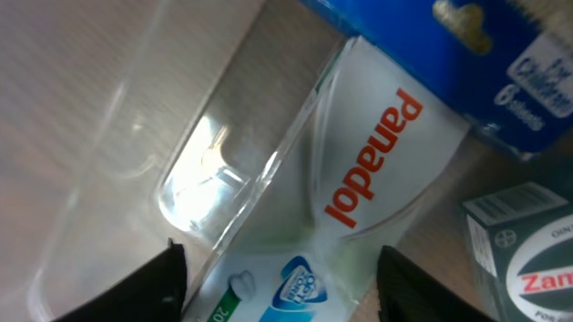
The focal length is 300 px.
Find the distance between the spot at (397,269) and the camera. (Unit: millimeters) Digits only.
80
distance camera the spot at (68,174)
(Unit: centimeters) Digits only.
14.5
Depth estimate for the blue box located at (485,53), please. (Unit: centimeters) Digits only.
9.0
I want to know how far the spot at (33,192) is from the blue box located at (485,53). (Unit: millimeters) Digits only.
206
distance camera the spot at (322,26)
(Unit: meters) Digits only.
0.119
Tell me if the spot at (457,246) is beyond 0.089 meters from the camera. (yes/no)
Yes
